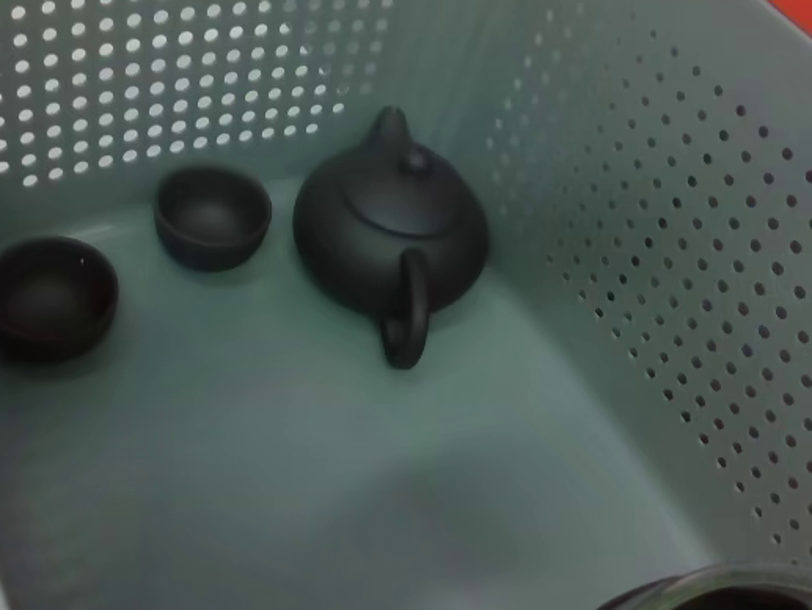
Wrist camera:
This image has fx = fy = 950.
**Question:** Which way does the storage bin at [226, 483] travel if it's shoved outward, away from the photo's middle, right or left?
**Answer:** left

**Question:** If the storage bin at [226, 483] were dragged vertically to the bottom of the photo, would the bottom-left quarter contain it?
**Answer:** yes

